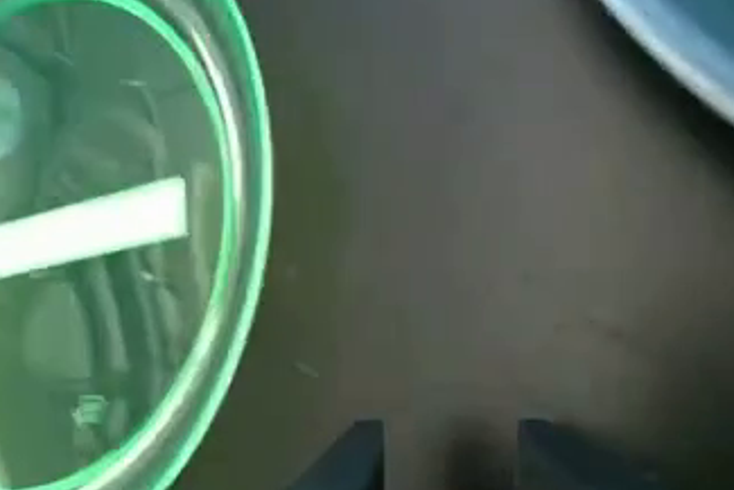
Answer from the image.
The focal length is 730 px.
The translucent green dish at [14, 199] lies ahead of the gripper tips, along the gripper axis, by 0.049 m.
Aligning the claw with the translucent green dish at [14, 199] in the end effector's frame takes 0.084 m left and 0.028 m up.
